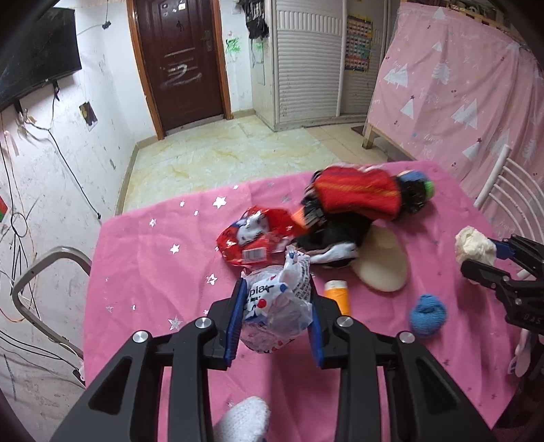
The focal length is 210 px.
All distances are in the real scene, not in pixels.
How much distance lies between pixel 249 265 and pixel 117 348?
0.503ft

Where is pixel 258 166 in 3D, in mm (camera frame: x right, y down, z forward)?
(-104, -410, 1559)

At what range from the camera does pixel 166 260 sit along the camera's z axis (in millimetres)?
191

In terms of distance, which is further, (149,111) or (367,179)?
(149,111)

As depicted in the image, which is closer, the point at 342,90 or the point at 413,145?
the point at 413,145

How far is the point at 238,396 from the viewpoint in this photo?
11.2cm

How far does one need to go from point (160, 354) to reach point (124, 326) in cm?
13.8

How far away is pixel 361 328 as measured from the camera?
0.067m

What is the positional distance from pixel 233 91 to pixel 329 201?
241.1cm

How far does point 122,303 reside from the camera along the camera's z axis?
0.158 meters

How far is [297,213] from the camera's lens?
20.0cm

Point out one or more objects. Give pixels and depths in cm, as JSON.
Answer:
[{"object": "crumpled white printed plastic wrapper", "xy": [277, 311], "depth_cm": 9.4}, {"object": "red foil wrapper", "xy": [255, 238], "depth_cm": 17.4}, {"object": "pink tablecloth", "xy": [142, 272], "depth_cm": 18.2}]

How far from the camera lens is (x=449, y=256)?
181 millimetres

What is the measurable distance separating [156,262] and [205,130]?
7.272 feet

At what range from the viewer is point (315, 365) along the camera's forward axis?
128 millimetres

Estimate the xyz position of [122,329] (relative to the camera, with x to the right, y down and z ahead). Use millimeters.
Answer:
(-142, 99, 141)

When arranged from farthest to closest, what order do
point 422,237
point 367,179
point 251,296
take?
point 422,237 > point 367,179 > point 251,296

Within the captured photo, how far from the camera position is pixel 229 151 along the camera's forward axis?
1.740 m
